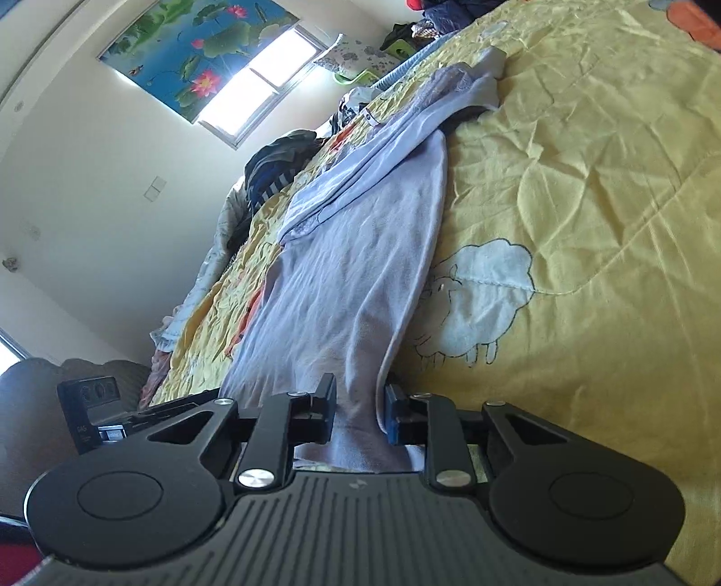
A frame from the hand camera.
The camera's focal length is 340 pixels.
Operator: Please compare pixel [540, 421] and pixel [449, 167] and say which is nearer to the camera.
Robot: pixel [540, 421]
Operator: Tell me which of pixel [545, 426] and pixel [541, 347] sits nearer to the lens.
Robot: pixel [545, 426]
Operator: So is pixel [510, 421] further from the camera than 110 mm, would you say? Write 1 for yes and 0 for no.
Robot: 0
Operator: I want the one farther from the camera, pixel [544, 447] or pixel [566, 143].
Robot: pixel [566, 143]
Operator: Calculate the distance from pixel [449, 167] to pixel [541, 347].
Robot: 178 mm
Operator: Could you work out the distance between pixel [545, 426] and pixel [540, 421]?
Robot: 3 mm
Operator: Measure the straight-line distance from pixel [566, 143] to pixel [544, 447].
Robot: 164 mm
